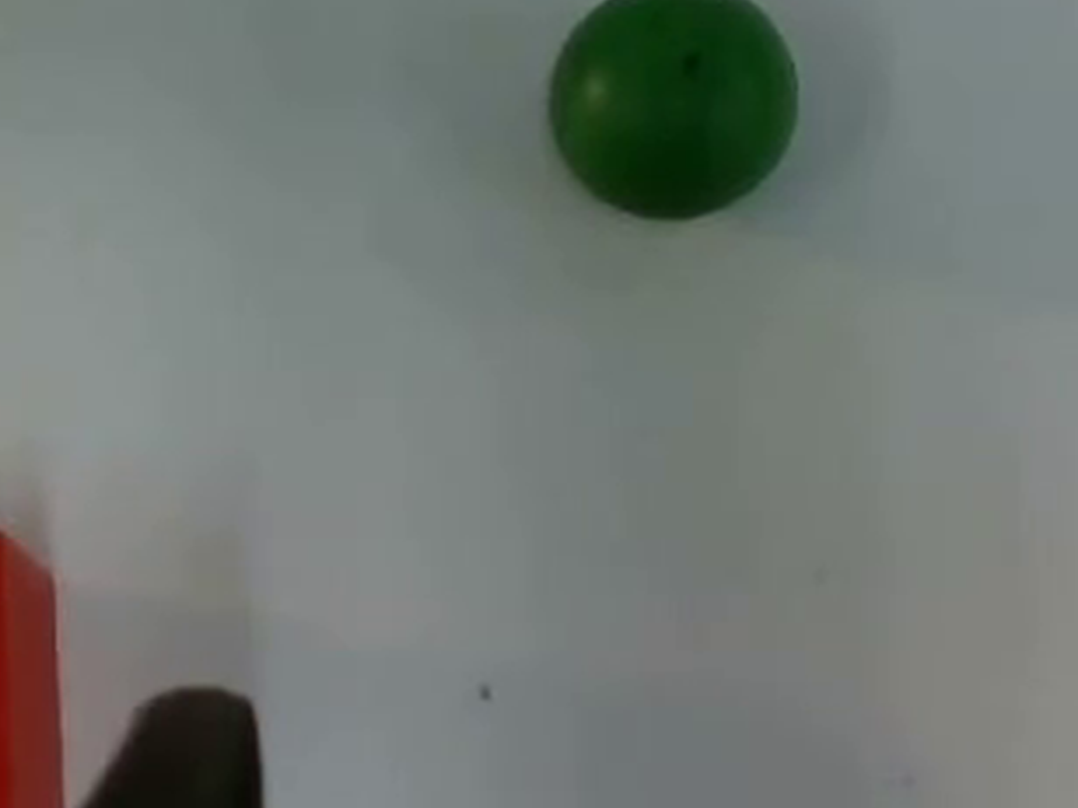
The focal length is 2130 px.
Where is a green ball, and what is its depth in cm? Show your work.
Pixel: (673, 82)
Edges: (551, 99), (796, 99)
Apparent span = 796 − 551 = 245 px
Actual span ≈ 4.3 cm
Distance = focal length × actual span ÷ apparent span = 2130 × 4.3 ÷ 245 = 37.4 cm
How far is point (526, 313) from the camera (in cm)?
39.8
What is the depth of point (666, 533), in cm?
38.4
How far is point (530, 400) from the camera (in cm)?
39.3
